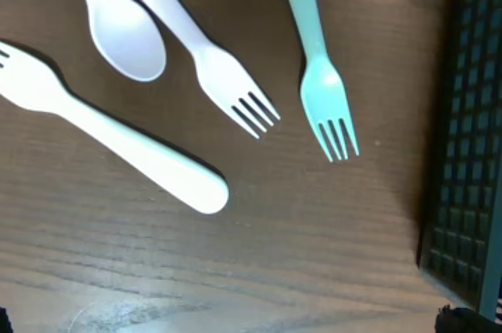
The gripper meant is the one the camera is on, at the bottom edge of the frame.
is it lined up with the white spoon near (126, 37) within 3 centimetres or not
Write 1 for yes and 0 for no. 0
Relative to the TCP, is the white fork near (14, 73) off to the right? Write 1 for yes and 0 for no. 0
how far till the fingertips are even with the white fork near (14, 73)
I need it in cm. 17.1
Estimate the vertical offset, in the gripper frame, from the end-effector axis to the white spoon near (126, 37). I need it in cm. up: 2.9
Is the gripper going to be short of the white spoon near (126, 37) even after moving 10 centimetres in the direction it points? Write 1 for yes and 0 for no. 1
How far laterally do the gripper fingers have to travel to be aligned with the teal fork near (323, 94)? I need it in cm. right: 6.0
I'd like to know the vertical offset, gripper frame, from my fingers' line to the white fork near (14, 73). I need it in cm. up: 1.2
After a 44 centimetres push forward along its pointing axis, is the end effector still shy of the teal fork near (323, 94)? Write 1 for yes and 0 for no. 0
